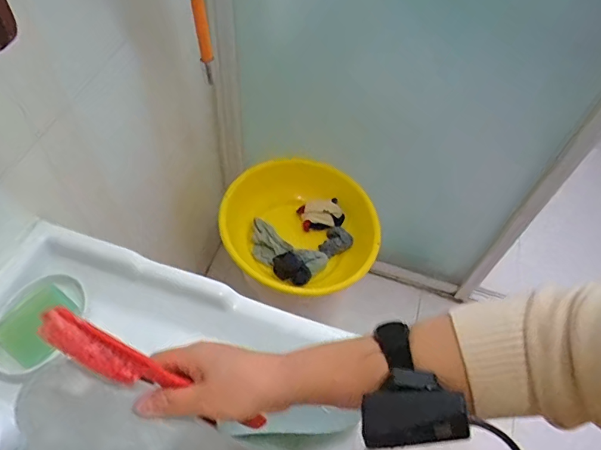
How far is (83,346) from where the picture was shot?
34.2cm

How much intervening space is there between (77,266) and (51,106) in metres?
0.203

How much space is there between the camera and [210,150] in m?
1.127

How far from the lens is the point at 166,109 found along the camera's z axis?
0.910 metres

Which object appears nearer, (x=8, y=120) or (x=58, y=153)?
(x=8, y=120)

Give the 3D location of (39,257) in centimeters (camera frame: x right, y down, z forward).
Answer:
(-32.1, 4.0, 57.5)

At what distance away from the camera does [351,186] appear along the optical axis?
1.119m

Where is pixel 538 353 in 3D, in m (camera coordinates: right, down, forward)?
(0.156, 0.084, 0.306)

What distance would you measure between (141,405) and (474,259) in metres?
1.226

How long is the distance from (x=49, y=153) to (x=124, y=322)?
0.781 ft

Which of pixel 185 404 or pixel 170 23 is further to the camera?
pixel 170 23

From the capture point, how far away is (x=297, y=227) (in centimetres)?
116.0

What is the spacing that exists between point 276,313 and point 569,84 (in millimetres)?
990

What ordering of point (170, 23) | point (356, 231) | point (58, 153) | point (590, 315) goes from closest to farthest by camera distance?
point (590, 315), point (58, 153), point (170, 23), point (356, 231)

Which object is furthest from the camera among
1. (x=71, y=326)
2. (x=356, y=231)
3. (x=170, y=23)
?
(x=356, y=231)

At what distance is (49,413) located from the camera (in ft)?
1.185

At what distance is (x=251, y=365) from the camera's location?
0.374 metres

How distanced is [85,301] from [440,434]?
446 mm

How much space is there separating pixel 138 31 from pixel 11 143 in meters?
0.313

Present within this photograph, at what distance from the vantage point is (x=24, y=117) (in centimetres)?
54.4

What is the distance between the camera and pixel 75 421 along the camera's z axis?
36.8 cm

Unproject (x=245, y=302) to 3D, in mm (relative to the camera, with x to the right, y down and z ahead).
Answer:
(-69, 98, 593)

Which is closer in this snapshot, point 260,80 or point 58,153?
point 58,153
